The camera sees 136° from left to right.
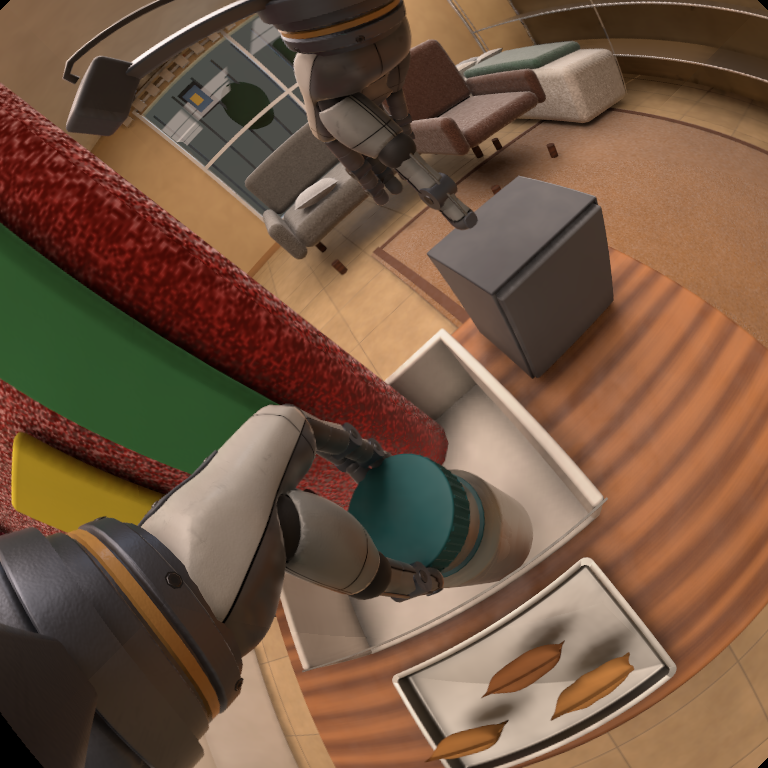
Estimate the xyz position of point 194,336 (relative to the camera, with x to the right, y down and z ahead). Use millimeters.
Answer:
(-127, -32, 189)

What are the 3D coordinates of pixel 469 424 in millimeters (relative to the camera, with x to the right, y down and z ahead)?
(118, 56, 433)

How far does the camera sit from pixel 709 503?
0.203m

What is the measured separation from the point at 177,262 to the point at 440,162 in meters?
3.165

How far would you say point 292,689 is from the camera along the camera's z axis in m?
1.031

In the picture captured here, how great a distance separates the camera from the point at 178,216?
3136mm

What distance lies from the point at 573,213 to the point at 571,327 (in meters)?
0.150

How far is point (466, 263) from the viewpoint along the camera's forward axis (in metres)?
0.327

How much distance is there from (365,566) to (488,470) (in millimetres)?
321

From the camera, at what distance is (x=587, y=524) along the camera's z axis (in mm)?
283

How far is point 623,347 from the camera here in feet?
1.133

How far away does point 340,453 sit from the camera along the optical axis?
174 mm

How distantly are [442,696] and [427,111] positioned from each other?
2.709 m

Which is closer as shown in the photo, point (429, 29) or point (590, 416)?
point (590, 416)

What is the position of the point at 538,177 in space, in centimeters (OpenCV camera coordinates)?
(99.3, -132.7, 161.3)

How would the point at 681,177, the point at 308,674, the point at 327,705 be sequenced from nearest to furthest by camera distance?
the point at 327,705 < the point at 308,674 < the point at 681,177

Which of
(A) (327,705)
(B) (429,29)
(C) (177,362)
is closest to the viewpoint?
(C) (177,362)

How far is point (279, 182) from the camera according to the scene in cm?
236.3

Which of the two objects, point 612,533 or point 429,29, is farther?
point 429,29

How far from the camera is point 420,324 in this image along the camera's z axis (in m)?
1.662

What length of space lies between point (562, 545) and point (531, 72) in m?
2.328

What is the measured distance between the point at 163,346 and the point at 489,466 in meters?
0.372

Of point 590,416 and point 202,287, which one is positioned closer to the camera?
point 202,287
